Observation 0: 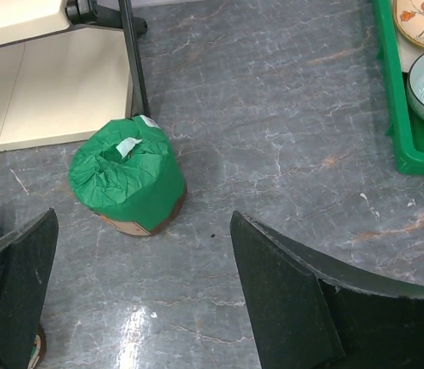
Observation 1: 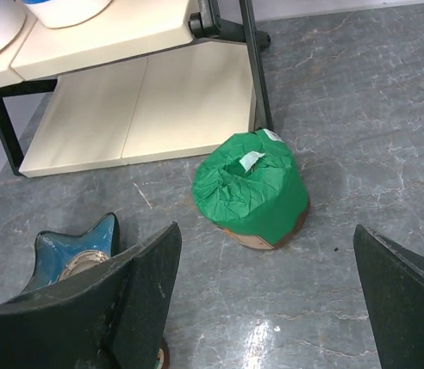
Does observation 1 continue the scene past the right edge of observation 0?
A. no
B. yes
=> A. no
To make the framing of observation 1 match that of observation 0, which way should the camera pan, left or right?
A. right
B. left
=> A. right
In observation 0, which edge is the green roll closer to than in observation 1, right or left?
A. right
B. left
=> B. left
